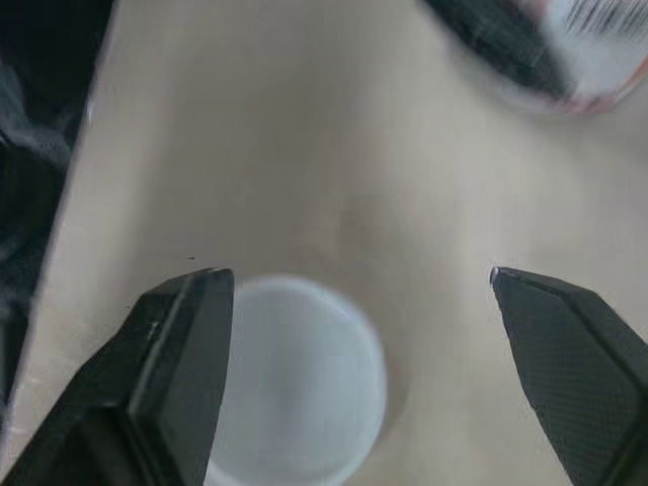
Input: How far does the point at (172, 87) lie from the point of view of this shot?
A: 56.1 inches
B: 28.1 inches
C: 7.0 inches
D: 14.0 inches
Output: C
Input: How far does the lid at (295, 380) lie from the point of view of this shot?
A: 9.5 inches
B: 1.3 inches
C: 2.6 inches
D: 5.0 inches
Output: D
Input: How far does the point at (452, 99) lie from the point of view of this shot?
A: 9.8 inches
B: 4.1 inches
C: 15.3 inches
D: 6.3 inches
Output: D
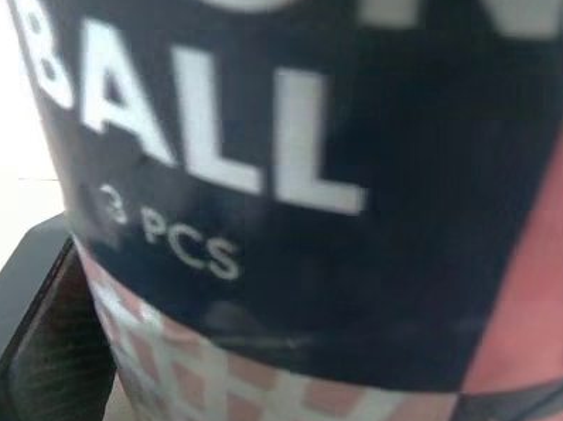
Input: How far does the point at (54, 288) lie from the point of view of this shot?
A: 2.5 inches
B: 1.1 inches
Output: A
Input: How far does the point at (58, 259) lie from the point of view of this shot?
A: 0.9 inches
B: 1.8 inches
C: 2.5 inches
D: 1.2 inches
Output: C
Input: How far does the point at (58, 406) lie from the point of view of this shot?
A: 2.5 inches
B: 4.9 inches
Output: A
